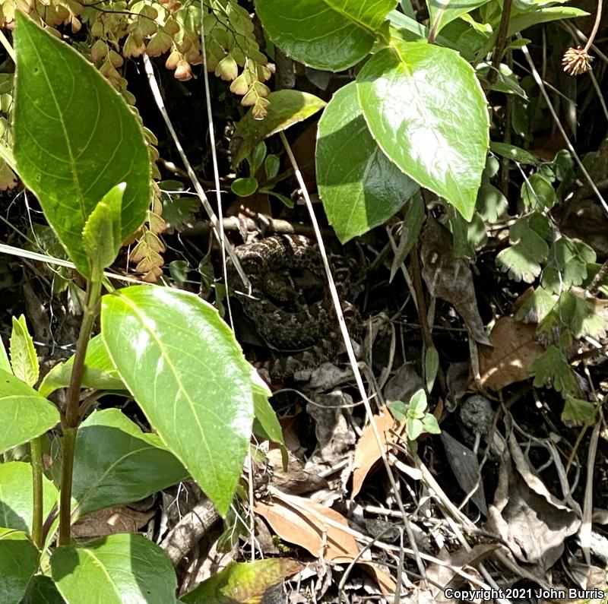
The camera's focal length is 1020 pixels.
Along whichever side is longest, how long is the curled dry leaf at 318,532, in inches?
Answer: 4.9 in
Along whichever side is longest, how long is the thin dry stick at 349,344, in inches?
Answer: 13.5 in
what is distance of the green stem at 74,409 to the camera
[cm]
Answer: 53.6 cm
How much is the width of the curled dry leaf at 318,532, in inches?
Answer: 1.5 in
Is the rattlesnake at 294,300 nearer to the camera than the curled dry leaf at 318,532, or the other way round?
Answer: the curled dry leaf
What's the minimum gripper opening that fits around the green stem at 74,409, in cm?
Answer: 0.7 cm
